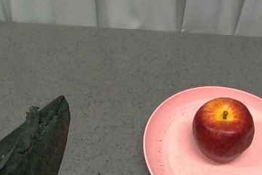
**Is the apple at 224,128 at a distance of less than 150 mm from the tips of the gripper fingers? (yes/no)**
no

